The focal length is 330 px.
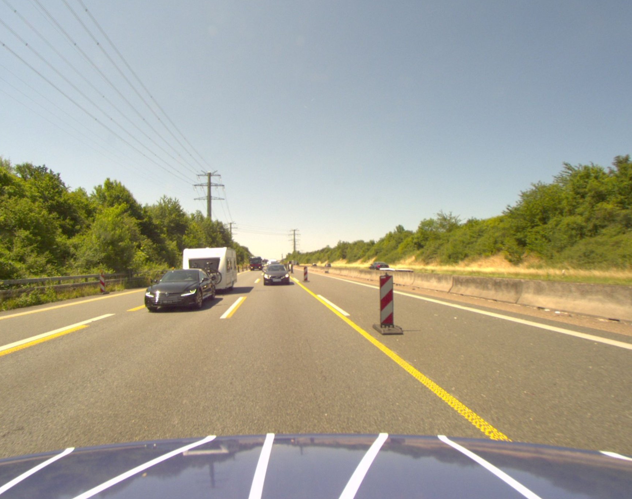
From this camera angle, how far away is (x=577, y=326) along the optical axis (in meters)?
8.48

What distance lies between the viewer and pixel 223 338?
7.09m

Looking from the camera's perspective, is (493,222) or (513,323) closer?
(513,323)

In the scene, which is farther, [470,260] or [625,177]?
[470,260]

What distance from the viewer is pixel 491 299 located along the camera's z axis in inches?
498

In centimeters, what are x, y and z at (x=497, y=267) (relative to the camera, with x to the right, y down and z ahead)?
(2208, 244, 4552)

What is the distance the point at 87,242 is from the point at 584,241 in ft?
145

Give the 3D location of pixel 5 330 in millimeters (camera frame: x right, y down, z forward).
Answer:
(-8688, 2253, 8073)

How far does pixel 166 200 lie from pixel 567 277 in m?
61.9

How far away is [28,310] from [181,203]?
54952mm

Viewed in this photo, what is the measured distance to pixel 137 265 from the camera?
29689 millimetres

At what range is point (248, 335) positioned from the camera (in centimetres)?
738

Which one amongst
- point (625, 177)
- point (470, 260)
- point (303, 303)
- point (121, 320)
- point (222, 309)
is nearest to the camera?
point (121, 320)

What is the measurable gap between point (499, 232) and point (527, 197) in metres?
6.87

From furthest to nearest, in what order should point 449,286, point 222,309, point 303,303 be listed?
1. point 449,286
2. point 303,303
3. point 222,309

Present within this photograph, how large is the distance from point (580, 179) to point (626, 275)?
58.2ft

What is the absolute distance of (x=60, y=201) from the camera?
24.7 meters

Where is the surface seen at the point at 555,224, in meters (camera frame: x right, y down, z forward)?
(26.04, -2.60, 41.73)

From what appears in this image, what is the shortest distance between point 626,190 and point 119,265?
4568 centimetres

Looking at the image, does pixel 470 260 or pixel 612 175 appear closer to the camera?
pixel 612 175

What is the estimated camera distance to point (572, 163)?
5009 cm

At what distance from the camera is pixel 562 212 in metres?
43.3

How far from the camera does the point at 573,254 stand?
35628mm
